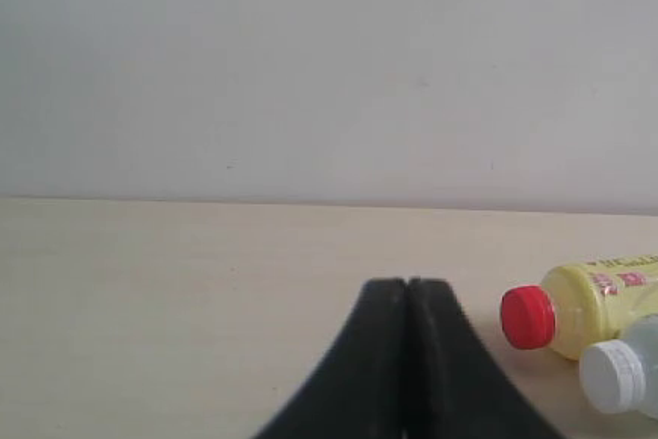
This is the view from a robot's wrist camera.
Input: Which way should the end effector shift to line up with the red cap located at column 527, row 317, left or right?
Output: right
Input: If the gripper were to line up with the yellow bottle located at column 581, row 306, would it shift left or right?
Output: right
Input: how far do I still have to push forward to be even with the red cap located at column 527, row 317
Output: approx. 31.7 centimetres
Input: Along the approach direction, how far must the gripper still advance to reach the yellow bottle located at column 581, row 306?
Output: approx. 31.8 centimetres
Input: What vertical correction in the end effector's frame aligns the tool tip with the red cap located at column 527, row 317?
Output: down 21.2 centimetres
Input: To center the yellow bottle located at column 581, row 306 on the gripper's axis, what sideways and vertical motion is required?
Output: right 11.4 centimetres, down 20.4 centimetres
